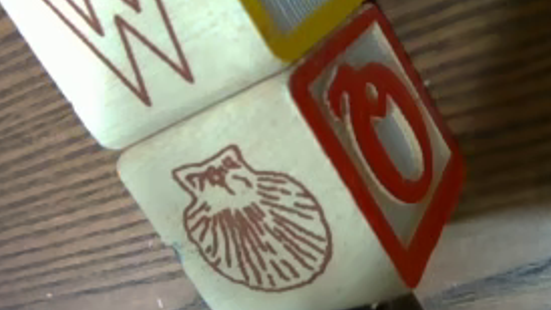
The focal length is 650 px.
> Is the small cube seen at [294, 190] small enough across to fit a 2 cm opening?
Nope
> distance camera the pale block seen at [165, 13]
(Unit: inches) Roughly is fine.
About 3 in
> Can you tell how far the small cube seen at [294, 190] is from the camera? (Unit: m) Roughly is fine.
About 0.08 m
